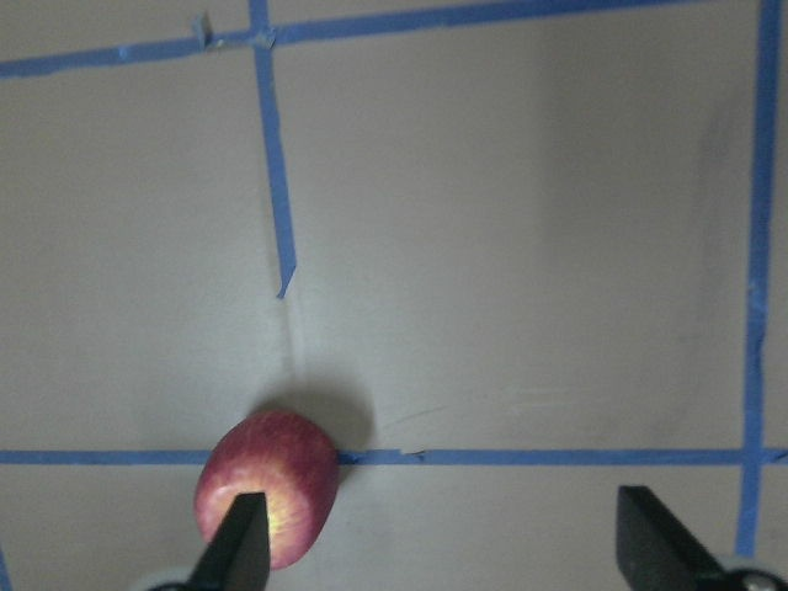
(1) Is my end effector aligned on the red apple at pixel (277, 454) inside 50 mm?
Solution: No.
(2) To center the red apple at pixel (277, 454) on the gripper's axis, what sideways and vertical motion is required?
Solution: 73 mm to the left; 39 mm down.
